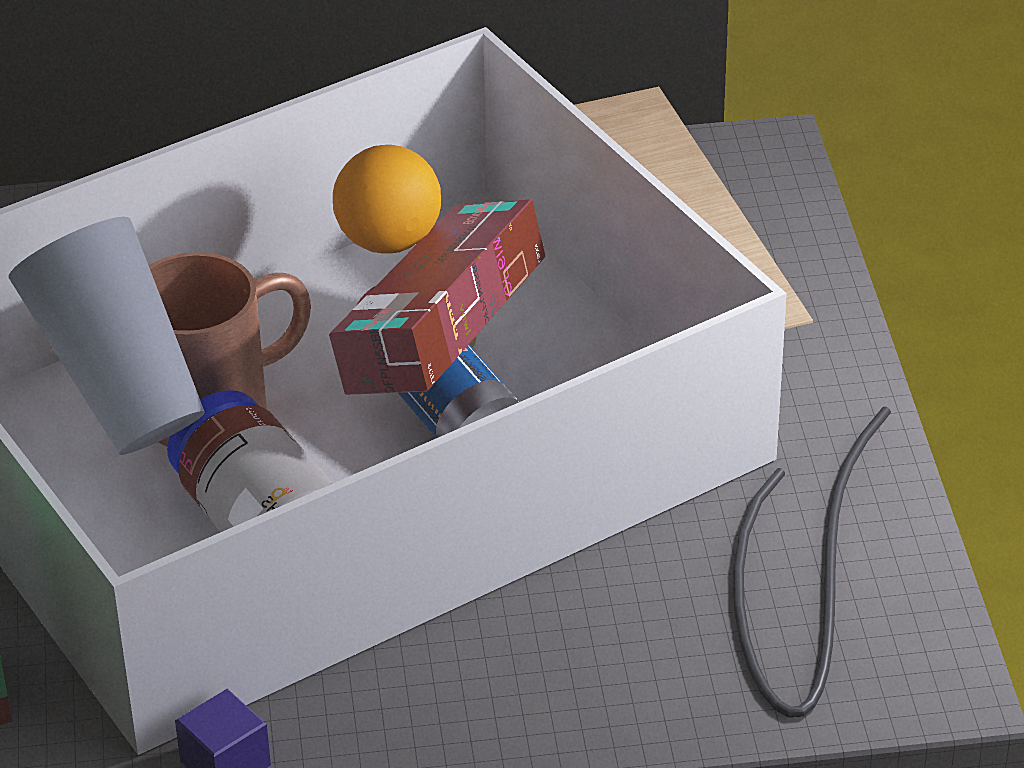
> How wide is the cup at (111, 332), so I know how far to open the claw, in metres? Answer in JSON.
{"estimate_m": 0.06}
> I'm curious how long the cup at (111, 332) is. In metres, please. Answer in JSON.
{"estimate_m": 0.12}
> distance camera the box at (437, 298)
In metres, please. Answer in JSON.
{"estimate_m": 1.58}
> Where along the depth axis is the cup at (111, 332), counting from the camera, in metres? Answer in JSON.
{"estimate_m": 1.56}
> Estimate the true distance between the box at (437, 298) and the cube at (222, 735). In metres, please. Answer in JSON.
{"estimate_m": 0.27}
